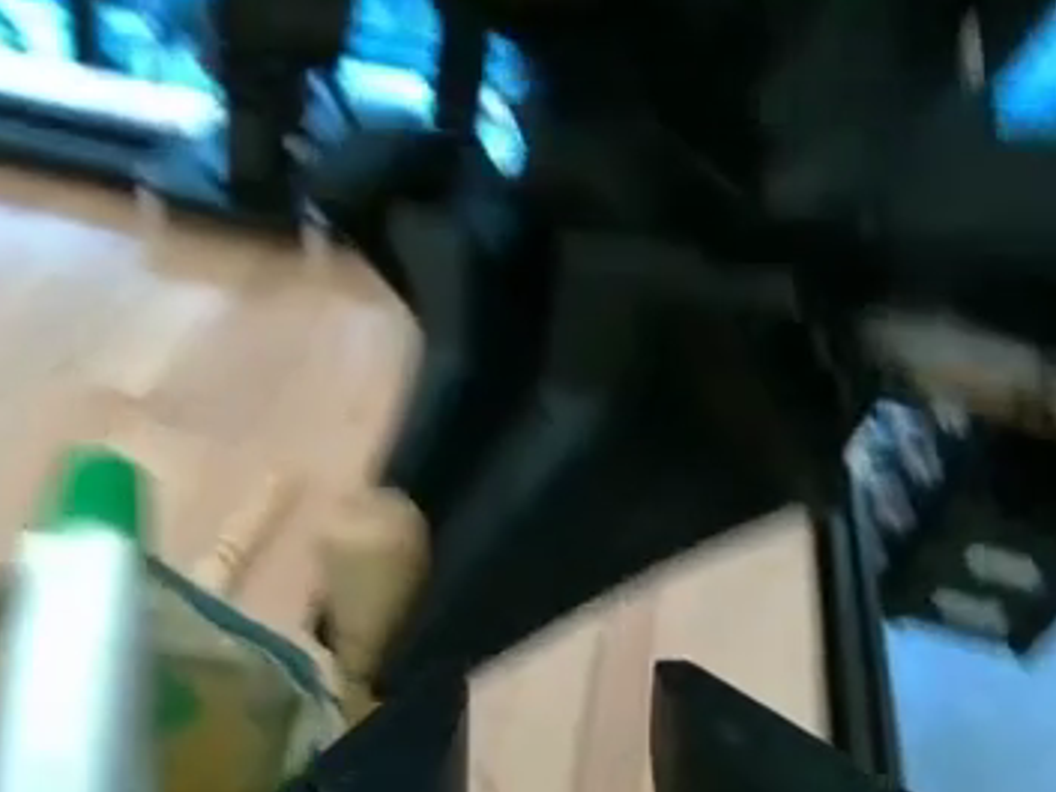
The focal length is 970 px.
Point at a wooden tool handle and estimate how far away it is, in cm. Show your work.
Pixel: (375, 551)
Edges: (375, 491), (375, 670)
Apparent size = 670 - 491 = 179 px
True size ~ 2.9 cm
Depth = focal length * true size / apparent size = 970 * 2.9 / 179 = 15.7 cm
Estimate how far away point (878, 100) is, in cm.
14.7
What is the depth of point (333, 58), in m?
0.547
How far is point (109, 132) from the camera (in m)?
0.647
